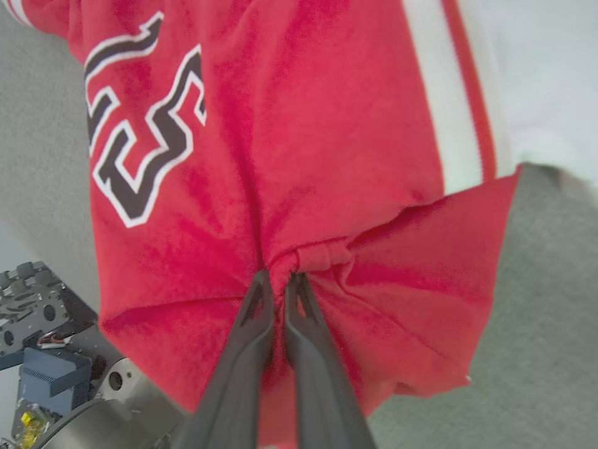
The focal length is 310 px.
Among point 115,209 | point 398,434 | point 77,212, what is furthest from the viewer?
point 77,212

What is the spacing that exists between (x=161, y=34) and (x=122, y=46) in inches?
0.73

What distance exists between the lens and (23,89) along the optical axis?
180mm

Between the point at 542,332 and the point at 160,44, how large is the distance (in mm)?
189

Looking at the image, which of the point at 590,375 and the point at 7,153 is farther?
the point at 7,153

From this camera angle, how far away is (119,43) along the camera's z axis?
4.84 inches

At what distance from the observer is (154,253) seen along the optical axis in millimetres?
107

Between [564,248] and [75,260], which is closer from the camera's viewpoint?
[564,248]

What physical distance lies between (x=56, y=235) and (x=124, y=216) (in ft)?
0.400

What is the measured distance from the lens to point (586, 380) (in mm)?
122

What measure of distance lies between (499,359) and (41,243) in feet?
0.872

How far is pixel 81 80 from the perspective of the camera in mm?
164

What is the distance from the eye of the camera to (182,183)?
107 mm

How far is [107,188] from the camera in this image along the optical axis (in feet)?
0.379

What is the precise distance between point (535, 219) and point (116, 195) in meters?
0.160

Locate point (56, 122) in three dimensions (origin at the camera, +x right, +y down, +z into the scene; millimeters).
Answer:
(-148, -62, 174)

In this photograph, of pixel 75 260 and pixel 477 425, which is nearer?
pixel 477 425

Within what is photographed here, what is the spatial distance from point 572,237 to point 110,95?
187 millimetres

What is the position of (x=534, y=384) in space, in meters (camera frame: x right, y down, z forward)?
(0.091, 0.062, 0.126)

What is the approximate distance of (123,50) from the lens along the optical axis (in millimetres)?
122

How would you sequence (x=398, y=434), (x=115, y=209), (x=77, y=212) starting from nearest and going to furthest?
(x=115, y=209) < (x=398, y=434) < (x=77, y=212)

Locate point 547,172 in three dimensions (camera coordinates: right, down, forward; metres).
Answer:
(0.091, -0.019, 0.120)

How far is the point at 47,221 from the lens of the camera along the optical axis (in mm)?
189
